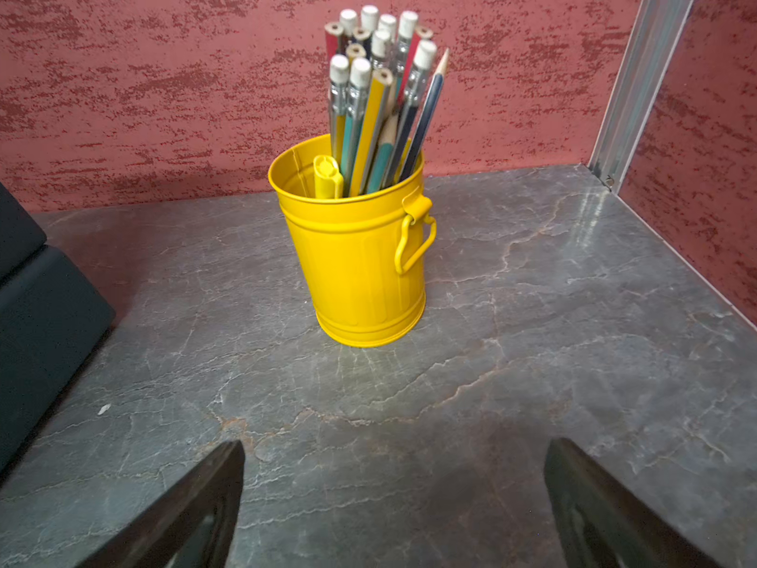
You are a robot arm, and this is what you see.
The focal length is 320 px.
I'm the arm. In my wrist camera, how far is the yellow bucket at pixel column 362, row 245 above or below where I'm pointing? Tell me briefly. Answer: Just 2.3 cm up.
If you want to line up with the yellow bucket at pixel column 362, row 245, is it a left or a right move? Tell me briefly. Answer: Left, judging by the image.
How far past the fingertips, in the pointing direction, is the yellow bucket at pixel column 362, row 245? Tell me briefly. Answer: Close to 10.7 cm.
